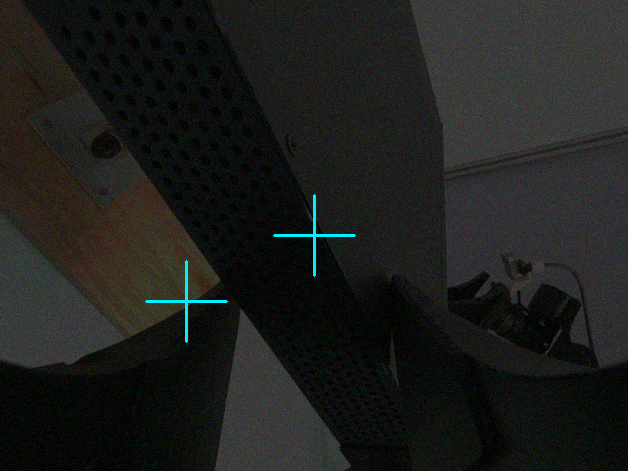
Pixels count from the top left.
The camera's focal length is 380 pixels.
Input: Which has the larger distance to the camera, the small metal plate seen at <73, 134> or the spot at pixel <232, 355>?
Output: the small metal plate seen at <73, 134>
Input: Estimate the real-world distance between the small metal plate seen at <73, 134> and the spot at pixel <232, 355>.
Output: 32.4 cm
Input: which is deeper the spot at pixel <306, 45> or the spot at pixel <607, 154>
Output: the spot at pixel <607, 154>
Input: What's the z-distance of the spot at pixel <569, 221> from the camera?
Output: 92.9 cm
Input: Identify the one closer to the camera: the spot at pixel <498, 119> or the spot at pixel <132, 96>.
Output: the spot at pixel <132, 96>
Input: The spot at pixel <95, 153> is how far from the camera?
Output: 34.1 cm
